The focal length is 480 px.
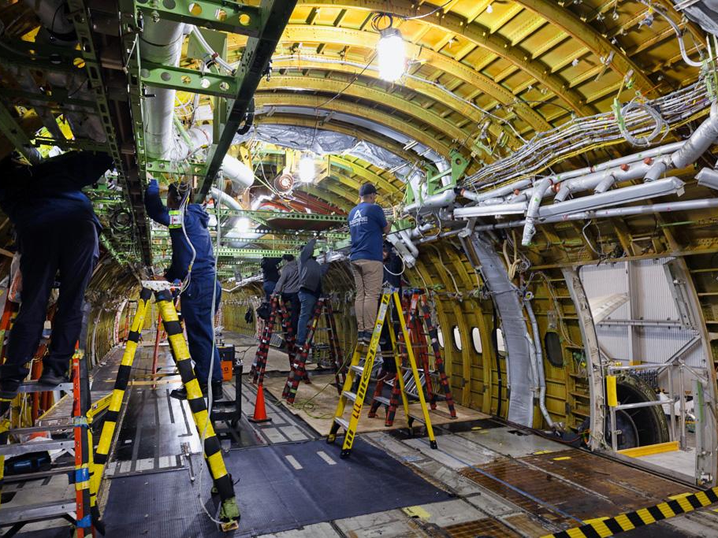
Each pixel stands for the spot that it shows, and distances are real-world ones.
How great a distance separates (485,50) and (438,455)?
19.0ft

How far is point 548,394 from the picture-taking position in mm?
8436

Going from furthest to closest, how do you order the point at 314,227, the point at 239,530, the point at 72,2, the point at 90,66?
the point at 314,227 > the point at 239,530 > the point at 90,66 > the point at 72,2

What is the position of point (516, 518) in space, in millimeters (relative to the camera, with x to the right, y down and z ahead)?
(1648, 2609, 4946)

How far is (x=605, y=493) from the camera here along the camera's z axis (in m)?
5.64

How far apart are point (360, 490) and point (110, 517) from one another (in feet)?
8.63

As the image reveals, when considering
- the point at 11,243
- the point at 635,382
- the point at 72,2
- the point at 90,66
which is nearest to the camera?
the point at 72,2

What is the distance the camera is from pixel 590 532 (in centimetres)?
404

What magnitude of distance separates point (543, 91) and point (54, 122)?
5993 millimetres

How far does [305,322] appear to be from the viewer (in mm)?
11723

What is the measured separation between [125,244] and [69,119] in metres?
7.20

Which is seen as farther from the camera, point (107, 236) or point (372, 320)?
point (107, 236)

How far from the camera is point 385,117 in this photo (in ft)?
28.2

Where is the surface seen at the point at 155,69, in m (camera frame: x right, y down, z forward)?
(-1.44, -1.42, 3.43)

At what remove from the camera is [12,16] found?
3608 millimetres

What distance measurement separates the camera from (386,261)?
1011 cm

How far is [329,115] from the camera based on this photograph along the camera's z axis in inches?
343

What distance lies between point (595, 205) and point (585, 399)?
3.74 metres

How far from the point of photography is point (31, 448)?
3707mm

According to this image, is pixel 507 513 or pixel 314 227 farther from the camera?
pixel 314 227

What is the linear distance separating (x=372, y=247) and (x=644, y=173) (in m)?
3.70

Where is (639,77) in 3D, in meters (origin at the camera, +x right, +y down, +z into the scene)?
(3.28, -2.24, 5.50)

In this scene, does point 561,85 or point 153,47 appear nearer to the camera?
point 153,47
